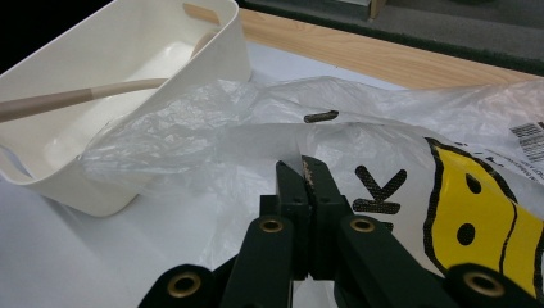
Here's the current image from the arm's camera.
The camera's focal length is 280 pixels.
Work out how far point (293, 200) is from the camera's viewpoint.

8.1 centimeters

What is the depth value of point (102, 117)?

38.4 centimeters

For this image, is point (370, 179) less than 30 centimeters away from the camera?

yes

Depth order question: does point (54, 262) come after point (393, 69) going away from the camera?

no

Please report the distance between the lens and point (172, 25).

41.8 centimeters

What's the distance to point (389, 46) from the camera position?

38.5 centimeters

